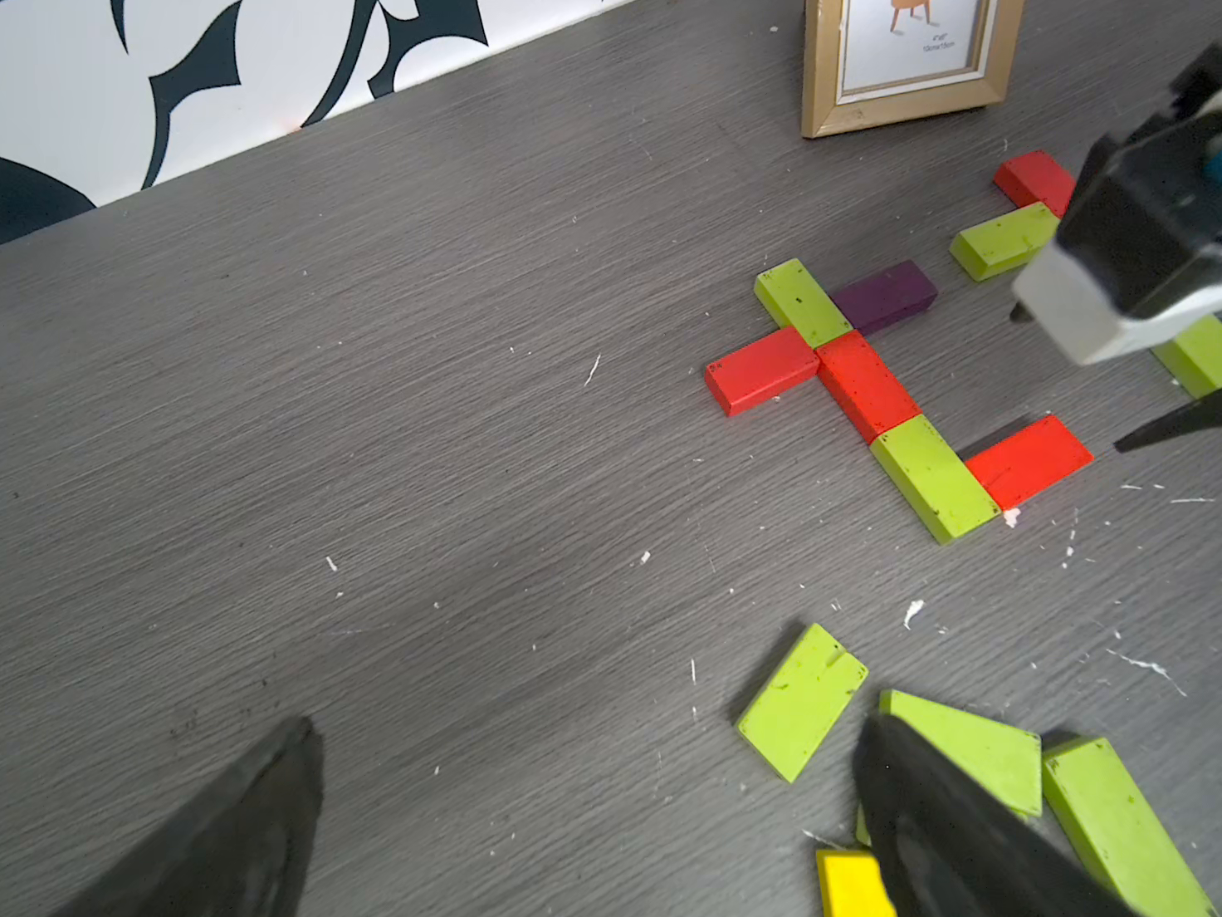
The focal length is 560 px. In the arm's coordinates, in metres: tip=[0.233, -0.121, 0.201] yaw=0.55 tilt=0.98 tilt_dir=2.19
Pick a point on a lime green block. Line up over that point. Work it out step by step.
Lime green block: at (805, 696)
Going straight down, the gripper lands at: (619, 763)
Offset right in the picture ≈ 0.086 m
Offset up in the picture ≈ 0.025 m
Picture right, in the arm's axes = (cos(yaw), sin(yaw)) = (cos(0.55), sin(0.55)) = (0.853, 0.523)
Picture up, in the arm's axes = (-sin(yaw), cos(yaw)) = (-0.523, 0.853)
Move = offset right × picture right + offset up × picture up = 0.086 × (0.853, 0.523) + 0.025 × (-0.523, 0.853) = (0.060, 0.066) m
Goal = tip + move = (0.233, -0.121) + (0.060, 0.066) = (0.293, -0.055) m
Distance to move = √(0.060² + 0.066²) = 0.089 m
Already lined up (within 0.02 m)? 0.089 ≥ 0.02, so no
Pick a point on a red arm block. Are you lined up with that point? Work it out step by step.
Red arm block: at (1038, 453)
Going straight down, the gripper lands at: (619, 763)
Offset right in the picture ≈ 0.221 m
Offset up in the picture ≈ 0.131 m
Picture right, in the arm's axes = (cos(yaw), sin(yaw)) = (cos(0.55), sin(0.55)) = (0.853, 0.523)
Picture up, in the arm's axes = (-sin(yaw), cos(yaw)) = (-0.523, 0.853)
Move = offset right × picture right + offset up × picture up = 0.221 × (0.853, 0.523) + 0.131 × (-0.523, 0.853) = (0.120, 0.227) m
Goal = tip + move = (0.233, -0.121) + (0.120, 0.227) = (0.353, 0.106) m
Distance to move = √(0.120² + 0.227²) = 0.257 m
Lined up (within 0.02 m)? 0.257 ≥ 0.02, so no
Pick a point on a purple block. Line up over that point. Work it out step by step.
Purple block: at (888, 295)
Going straight down, the gripper lands at: (619, 763)
Offset right in the picture ≈ 0.172 m
Offset up in the picture ≈ 0.232 m
Picture right, in the arm's axes = (cos(yaw), sin(yaw)) = (cos(0.55), sin(0.55)) = (0.853, 0.523)
Picture up, in the arm's axes = (-sin(yaw), cos(yaw)) = (-0.523, 0.853)
Move = offset right × picture right + offset up × picture up = 0.172 × (0.853, 0.523) + 0.232 × (-0.523, 0.853) = (0.025, 0.288) m
Goal = tip + move = (0.233, -0.121) + (0.025, 0.288) = (0.258, 0.167) m
Distance to move = √(0.025² + 0.288²) = 0.289 m
Already lined up (within 0.02 m)? 0.289 ≥ 0.02, so no
